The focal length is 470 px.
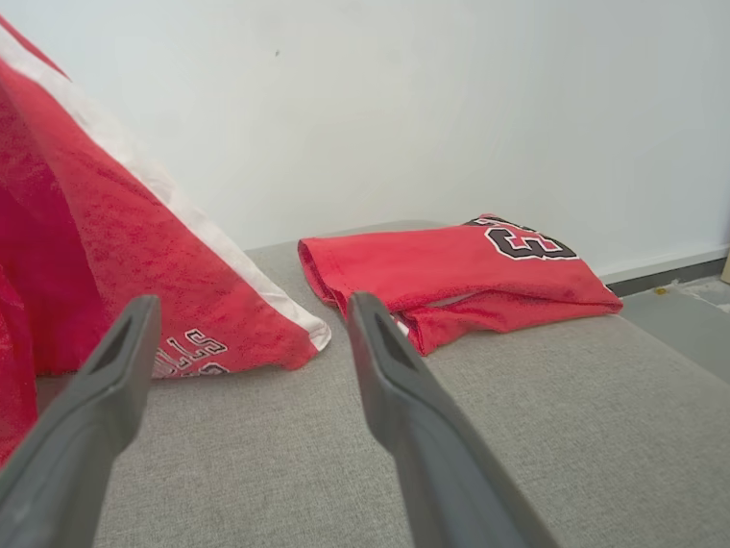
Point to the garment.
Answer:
(60, 211)

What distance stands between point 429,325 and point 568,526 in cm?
13.4

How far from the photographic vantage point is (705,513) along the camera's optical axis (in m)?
0.209

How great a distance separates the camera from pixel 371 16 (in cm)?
58.3

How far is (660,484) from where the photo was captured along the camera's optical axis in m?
0.219

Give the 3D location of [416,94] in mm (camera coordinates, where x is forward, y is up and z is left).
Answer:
(641, 236, -66)

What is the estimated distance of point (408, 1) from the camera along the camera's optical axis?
58.4 centimetres

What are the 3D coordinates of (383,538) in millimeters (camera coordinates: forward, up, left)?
(190, -102, -7)

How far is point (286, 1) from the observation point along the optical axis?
0.554m

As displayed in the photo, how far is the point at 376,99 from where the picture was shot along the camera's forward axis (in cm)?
63.4

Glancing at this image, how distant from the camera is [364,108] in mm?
636

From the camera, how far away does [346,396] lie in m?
0.258
